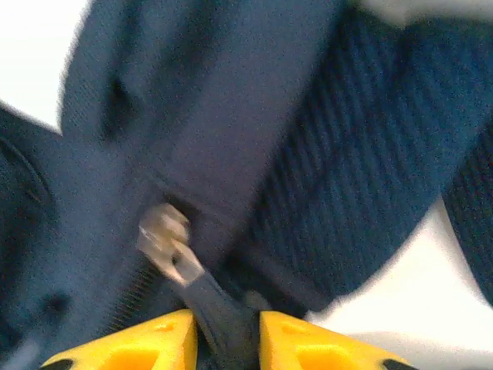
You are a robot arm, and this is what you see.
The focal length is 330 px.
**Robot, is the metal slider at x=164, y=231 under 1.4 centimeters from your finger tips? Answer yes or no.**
no

